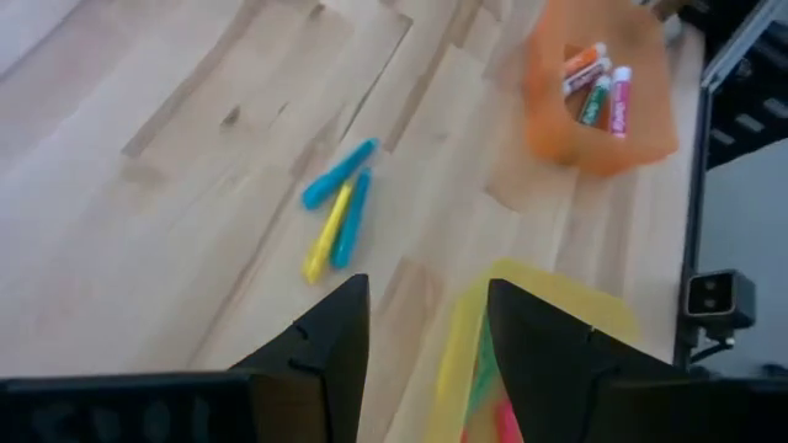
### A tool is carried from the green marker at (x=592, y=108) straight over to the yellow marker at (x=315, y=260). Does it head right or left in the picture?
left

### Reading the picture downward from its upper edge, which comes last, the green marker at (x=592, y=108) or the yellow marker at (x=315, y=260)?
the yellow marker

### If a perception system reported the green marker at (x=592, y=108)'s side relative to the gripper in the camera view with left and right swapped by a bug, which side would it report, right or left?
left

